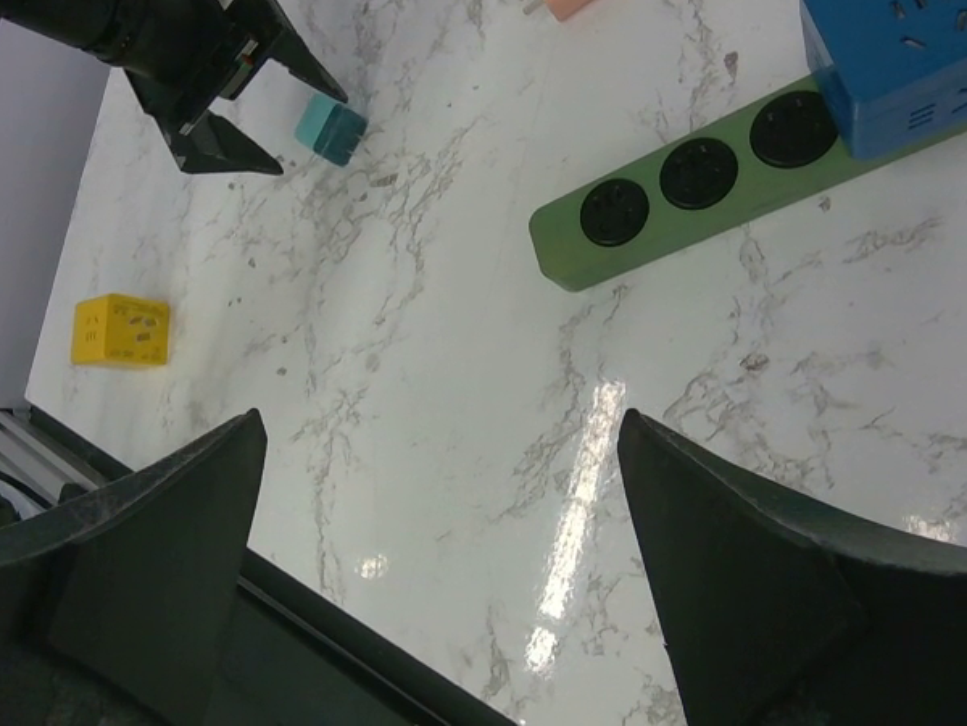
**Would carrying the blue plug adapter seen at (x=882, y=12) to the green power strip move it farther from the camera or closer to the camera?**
Farther.

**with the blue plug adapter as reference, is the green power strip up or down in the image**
Down.

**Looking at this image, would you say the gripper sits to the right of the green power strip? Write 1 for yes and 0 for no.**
0

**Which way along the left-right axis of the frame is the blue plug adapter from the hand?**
Right.

